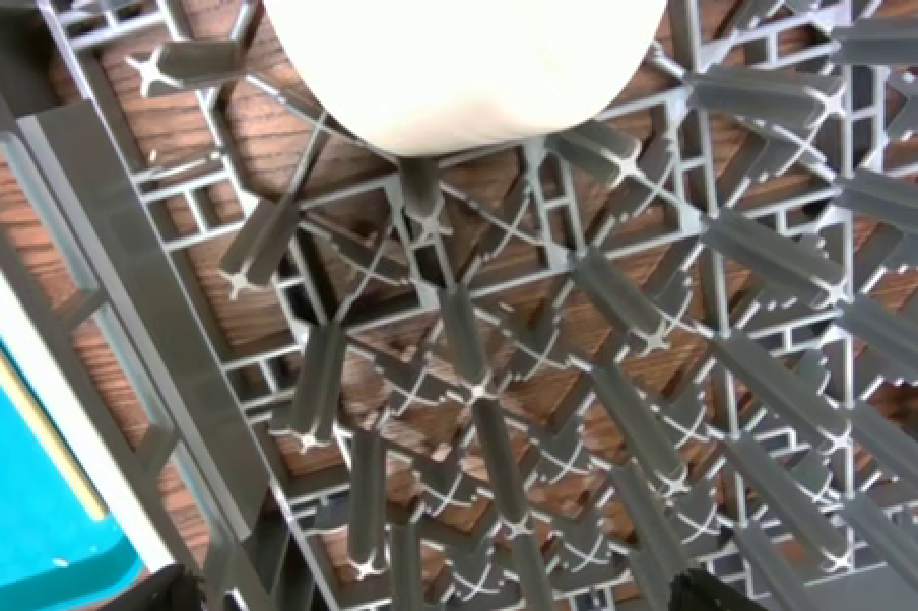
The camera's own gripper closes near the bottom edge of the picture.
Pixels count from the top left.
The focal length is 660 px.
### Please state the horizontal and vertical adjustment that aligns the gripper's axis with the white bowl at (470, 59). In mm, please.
Move 7 mm right and 71 mm up to align with the white bowl.

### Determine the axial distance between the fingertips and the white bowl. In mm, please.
71 mm or so.

